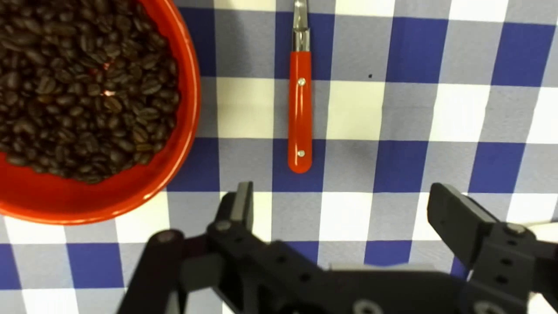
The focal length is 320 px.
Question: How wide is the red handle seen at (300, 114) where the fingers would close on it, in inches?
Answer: 0.6

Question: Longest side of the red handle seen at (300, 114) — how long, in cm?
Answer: 8.6

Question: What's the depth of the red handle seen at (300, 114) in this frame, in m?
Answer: 0.224

